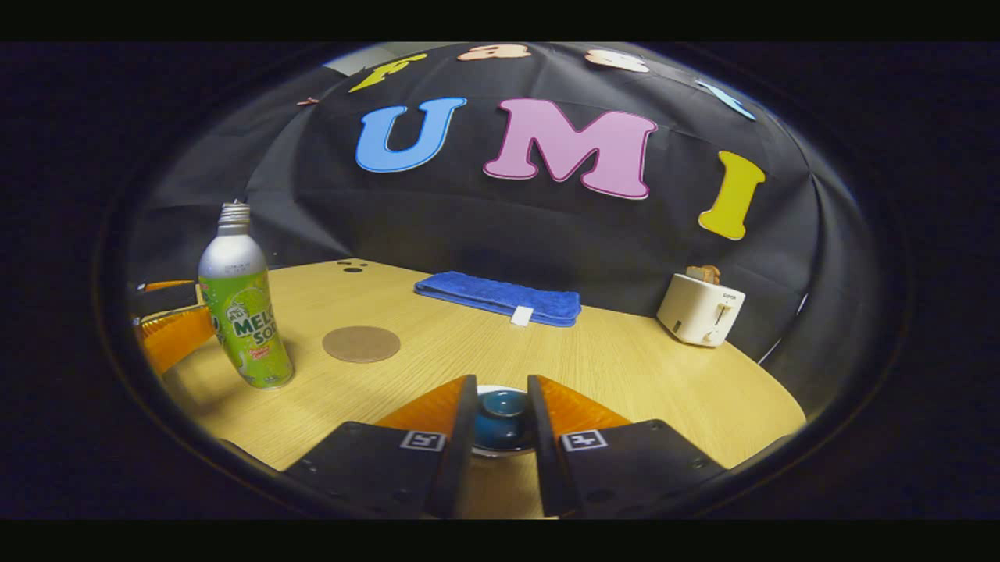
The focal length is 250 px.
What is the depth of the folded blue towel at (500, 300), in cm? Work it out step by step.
Physical span: about 36.2 cm
Edge pixels: (414, 286), (579, 314)
Span in the image = sqrt((579 - 414)^2 + (314 - 286)^2) = 167 px
Distance from the camera = focal length * physical span / span in the image = 250 * 36.2 / 167 = 54.2 cm
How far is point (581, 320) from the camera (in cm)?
51.4
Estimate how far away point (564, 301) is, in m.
0.562
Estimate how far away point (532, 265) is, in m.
0.616
